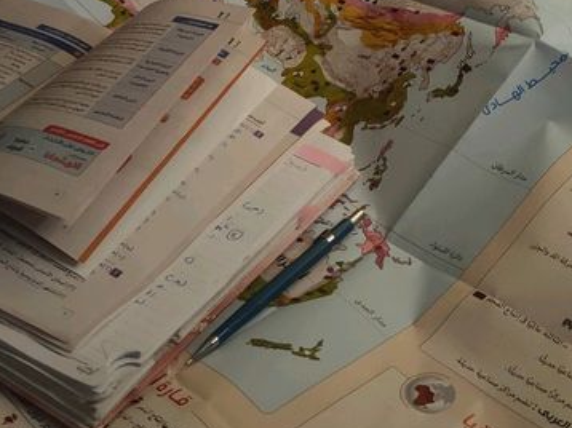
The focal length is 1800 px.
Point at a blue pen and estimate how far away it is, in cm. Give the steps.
Pixel: (277, 285)
Endpoints: (187, 364), (365, 210)
Size in pixels = √((365 - 187)² + (364 - 210)²) = 235 px
Actual size ≈ 13.3 cm
Distance = focal length · actual size / size in pixels = 1800 · 13.3 / 235 = 101.9 cm
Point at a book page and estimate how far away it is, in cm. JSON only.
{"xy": [101, 109], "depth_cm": 105.4}
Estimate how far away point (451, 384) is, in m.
0.94
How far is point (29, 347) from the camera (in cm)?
95.0
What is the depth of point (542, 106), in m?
1.06
